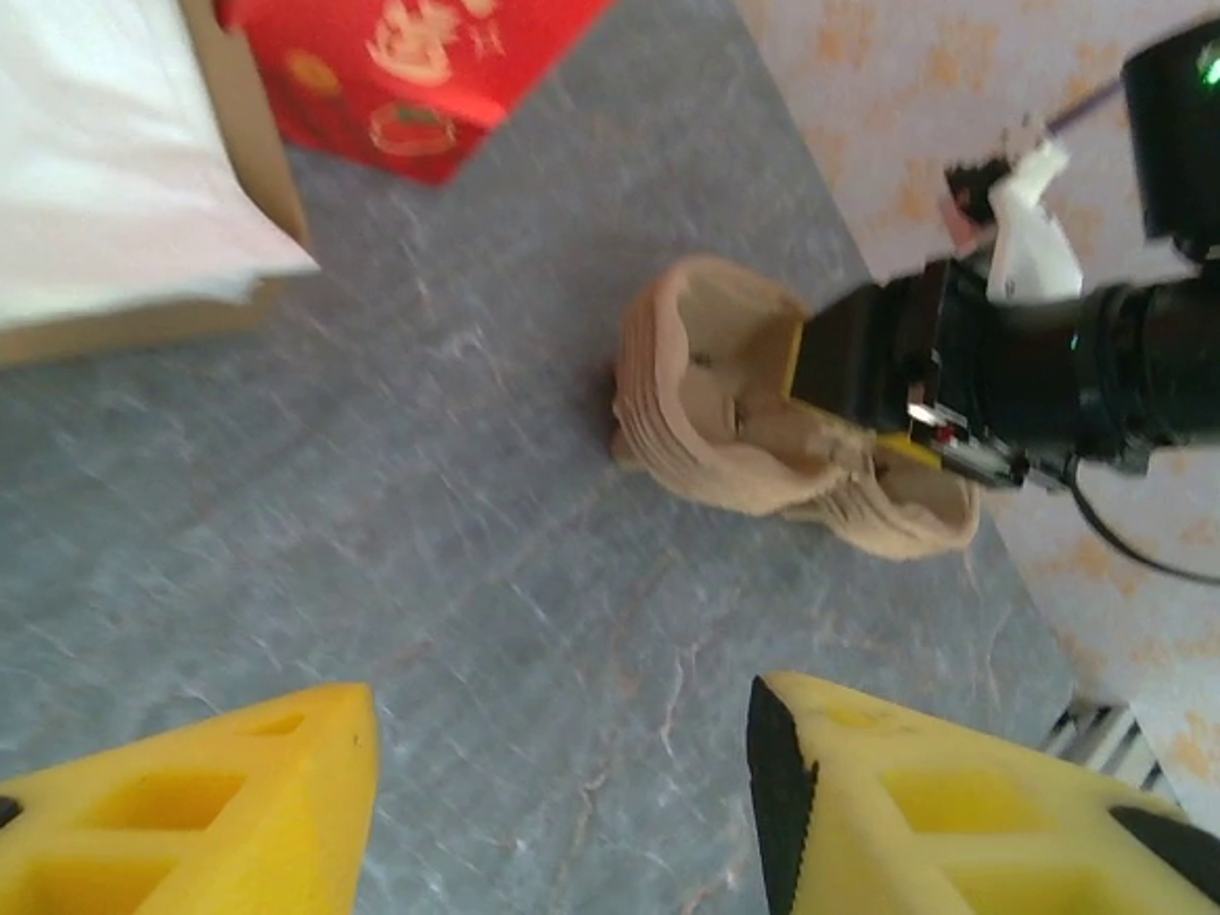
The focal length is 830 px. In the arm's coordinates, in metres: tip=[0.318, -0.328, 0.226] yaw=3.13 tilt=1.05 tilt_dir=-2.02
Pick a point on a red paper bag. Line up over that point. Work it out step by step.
Red paper bag: pixel (402, 26)
Where the gripper would land: (166, 778)
Offset right in the image ≈ 0.016 m
Offset up in the image ≈ 0.246 m
Image right, in the arm's axes = (cos(yaw), sin(yaw)) = (cos(3.13), sin(3.13)) = (-1.000, 0.012)
Image up, in the arm's axes = (-sin(yaw), cos(yaw)) = (-0.012, -1.000)
Move = offset right × image right + offset up × image up = 0.016 × (-1.000, 0.012) + 0.246 × (-0.012, -1.000) = (-0.019, -0.246) m
New position = tip + move = (0.318, -0.328) + (-0.019, -0.246) = (0.299, -0.574) m
Distance to move = √((-0.019)² + (-0.246)²) = 0.247 m
Lined up before the move (within 0.02 m)? 0.247 ≥ 0.02, so no
